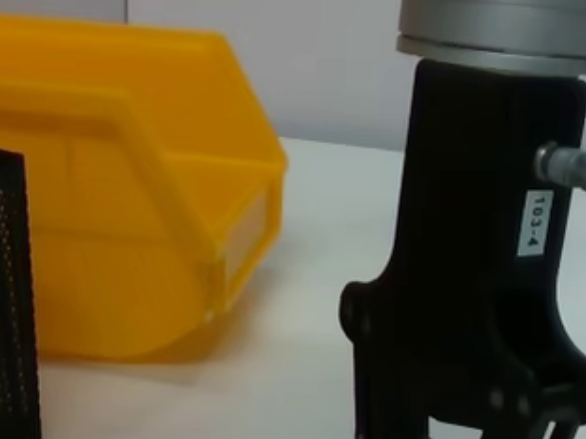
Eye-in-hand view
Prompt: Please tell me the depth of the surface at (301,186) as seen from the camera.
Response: 737 mm

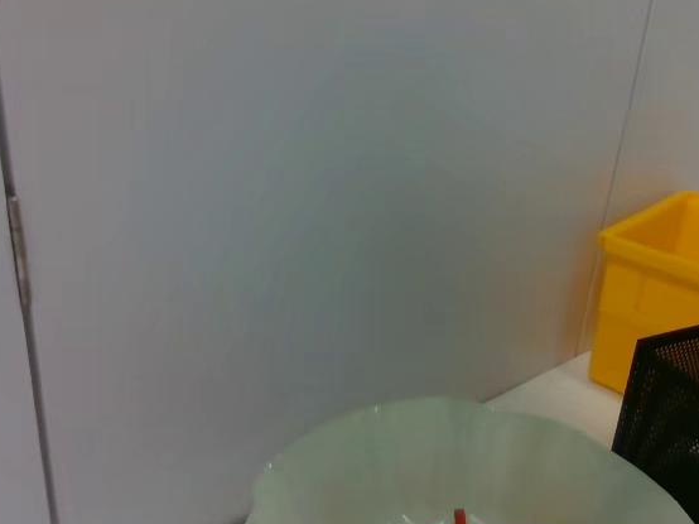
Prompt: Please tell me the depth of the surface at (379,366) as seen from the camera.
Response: 449 mm

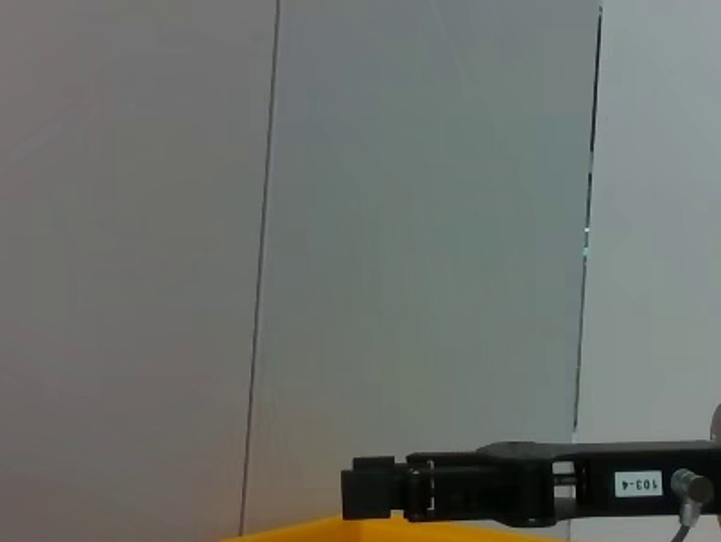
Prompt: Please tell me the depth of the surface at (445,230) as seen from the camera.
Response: 742 mm

